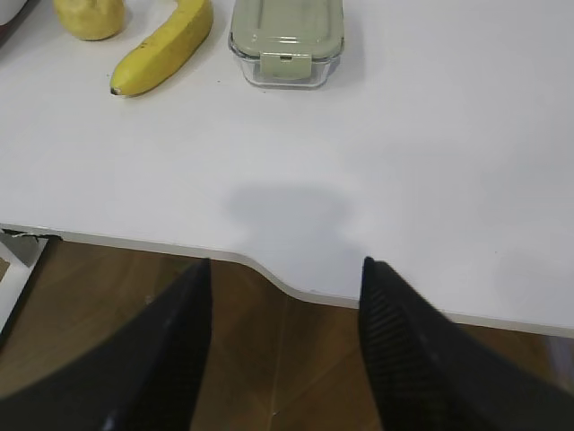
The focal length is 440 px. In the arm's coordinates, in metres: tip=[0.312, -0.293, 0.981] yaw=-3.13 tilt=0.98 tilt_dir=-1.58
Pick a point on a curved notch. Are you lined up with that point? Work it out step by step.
Curved notch: pixel (270, 274)
Spot straight below the gripper: (270, 397)
Offset right in the image ≈ -0.001 m
Offset up in the image ≈ 0.087 m
Image right, in the arm's axes = (cos(yaw), sin(yaw)) = (cos(-3.13), sin(-3.13)) = (-1.000, -0.012)
Image up, in the arm's axes = (-sin(yaw), cos(yaw)) = (0.012, -1.000)
Move = offset right × image right + offset up × image up = -0.001 × (-1.000, -0.012) + 0.087 × (0.012, -1.000) = (0.002, -0.087) m
Goal = tip + move = (0.312, -0.293) + (0.002, -0.087) = (0.314, -0.380) m
Distance to move = √(0.002² + (-0.087)²) = 0.087 m
Lined up (within 0.02 m)? 0.087 ≥ 0.02, so no
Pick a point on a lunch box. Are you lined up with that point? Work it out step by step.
Lunch box: pixel (287, 40)
Spot straight below the gripper: (270, 397)
Offset right in the image ≈ 0.013 m
Offset up in the image ≈ 0.284 m
Image right, in the arm's axes = (cos(yaw), sin(yaw)) = (cos(-3.13), sin(-3.13)) = (-1.000, -0.012)
Image up, in the arm's axes = (-sin(yaw), cos(yaw)) = (0.012, -1.000)
Move = offset right × image right + offset up × image up = 0.013 × (-1.000, -0.012) + 0.284 × (0.012, -1.000) = (-0.010, -0.284) m
Goal = tip + move = (0.312, -0.293) + (-0.010, -0.284) = (0.302, -0.577) m
Distance to move = √((-0.010)² + (-0.284)²) = 0.284 m
Lined up (within 0.02 m)? 0.284 ≥ 0.02, so no
